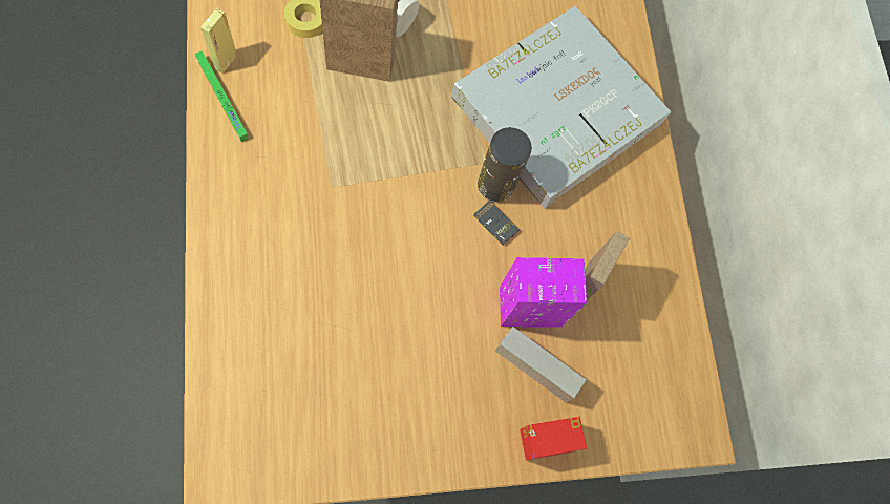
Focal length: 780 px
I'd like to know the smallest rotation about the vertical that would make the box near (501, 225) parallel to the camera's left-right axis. ~46°.
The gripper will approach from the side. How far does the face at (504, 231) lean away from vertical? ~90°.
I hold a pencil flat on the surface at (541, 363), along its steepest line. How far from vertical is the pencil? ~90°.
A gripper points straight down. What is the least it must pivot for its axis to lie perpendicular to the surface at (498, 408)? ~0°.
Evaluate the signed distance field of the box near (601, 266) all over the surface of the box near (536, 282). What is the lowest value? ~0.3 in.
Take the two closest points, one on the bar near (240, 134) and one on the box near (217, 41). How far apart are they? ~0.2 in.
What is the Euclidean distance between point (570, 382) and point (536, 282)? ~5.8 in.
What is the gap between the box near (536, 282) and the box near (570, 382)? ~0.4 in.
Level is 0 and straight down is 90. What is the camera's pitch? ~71°.
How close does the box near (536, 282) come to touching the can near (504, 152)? ~4.8 in.
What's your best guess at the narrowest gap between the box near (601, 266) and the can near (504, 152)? ~5.6 in.
